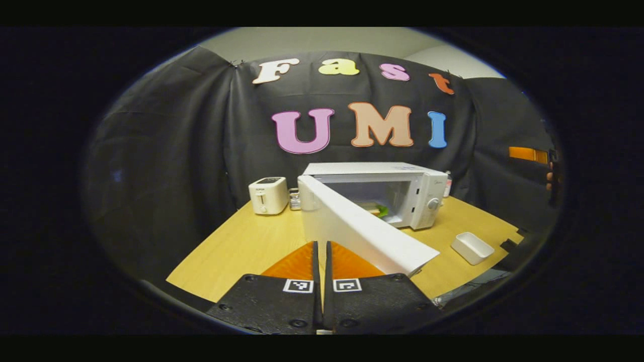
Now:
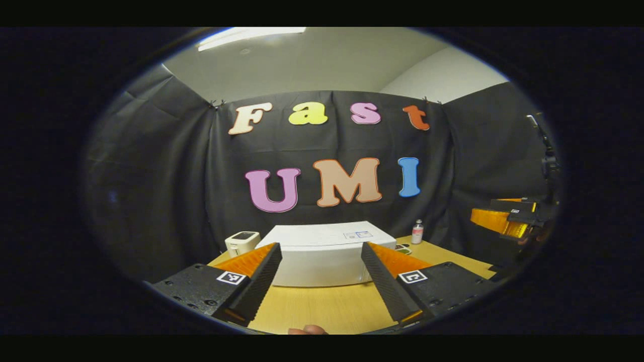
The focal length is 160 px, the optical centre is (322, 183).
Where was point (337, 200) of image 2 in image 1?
[371, 141]
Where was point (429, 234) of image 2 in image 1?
[453, 190]
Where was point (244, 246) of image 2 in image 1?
[272, 190]
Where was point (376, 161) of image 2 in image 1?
[408, 109]
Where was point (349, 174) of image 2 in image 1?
[383, 117]
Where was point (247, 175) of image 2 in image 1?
[274, 116]
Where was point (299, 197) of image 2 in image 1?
[332, 137]
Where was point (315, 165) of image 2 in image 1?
[350, 106]
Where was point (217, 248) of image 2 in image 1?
[235, 201]
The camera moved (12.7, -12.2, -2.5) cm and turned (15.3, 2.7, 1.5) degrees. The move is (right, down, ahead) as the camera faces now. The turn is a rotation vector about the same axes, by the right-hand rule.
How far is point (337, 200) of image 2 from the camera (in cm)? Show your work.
In image 1: (371, 141)
Lens distortion: too large to triangulate
Depth by eye ≈ 83.5 cm
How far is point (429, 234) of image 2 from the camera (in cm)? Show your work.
In image 1: (453, 190)
Lens distortion: too large to triangulate
Depth by eye ≈ 80.5 cm
